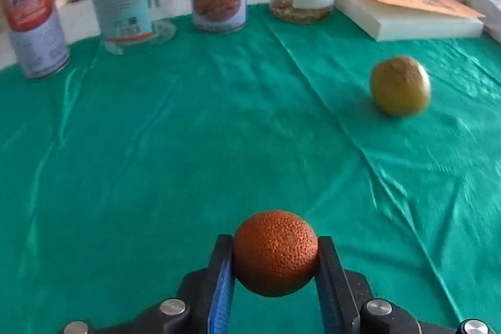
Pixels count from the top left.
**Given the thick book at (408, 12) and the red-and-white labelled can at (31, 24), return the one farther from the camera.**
the thick book

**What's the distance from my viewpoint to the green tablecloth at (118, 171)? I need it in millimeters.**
210 millimeters.

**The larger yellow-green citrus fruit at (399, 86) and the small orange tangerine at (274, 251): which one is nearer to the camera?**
The small orange tangerine is closest.

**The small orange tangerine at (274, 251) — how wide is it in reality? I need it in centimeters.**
Somewhere near 2.8 centimeters.

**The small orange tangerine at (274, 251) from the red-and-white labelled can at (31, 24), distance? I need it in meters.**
Roughly 0.328 meters.

